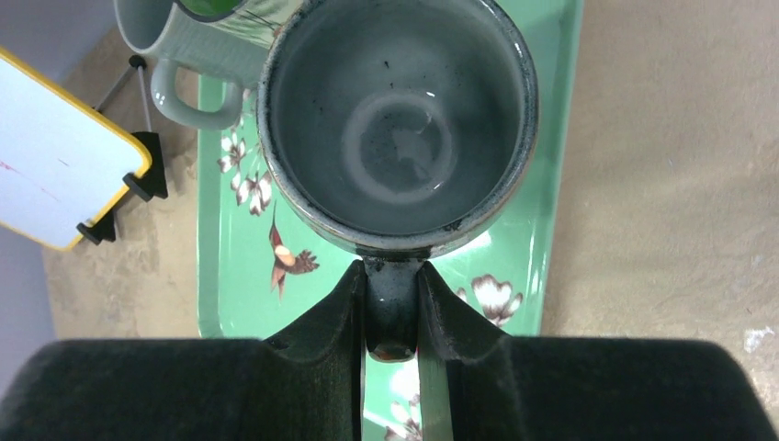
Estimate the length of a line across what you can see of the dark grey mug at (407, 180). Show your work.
Actual size ≈ 6.3 cm
Opposite edges: (276, 180), (520, 180)
Size in pixels = 520 - 276 = 244 px
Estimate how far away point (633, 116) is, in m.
0.19
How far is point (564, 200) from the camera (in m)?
0.21
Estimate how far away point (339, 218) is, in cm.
10.6
